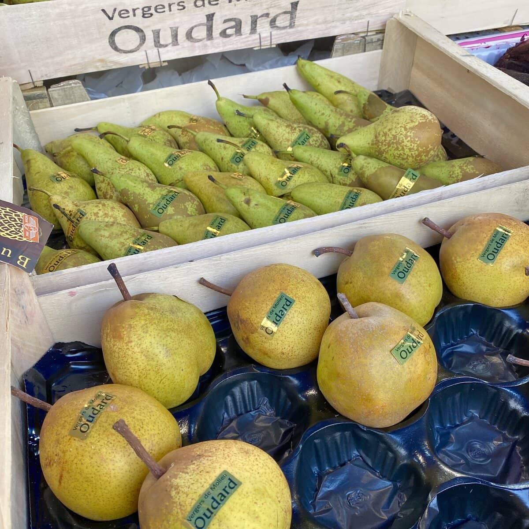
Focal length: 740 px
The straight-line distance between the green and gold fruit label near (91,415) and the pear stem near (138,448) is 4.3 centimetres.
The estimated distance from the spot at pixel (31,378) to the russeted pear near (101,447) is 10.7 centimetres.
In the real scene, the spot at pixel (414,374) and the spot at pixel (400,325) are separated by 3.3 centimetres, point to point.
